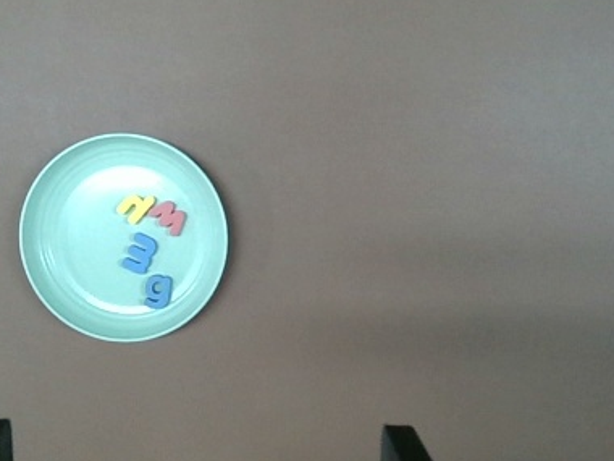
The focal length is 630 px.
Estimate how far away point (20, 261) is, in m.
0.622
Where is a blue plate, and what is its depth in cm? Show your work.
Position in the image: (123, 219)
Edge pixels: (20, 238), (227, 238)
Apparent size = 227 − 20 = 207 px
True size ≈ 19.7 cm
Distance = focal length × true size / apparent size = 630 × 19.7 / 207 = 60.0 cm
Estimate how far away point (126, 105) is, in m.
0.605
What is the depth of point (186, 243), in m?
0.609
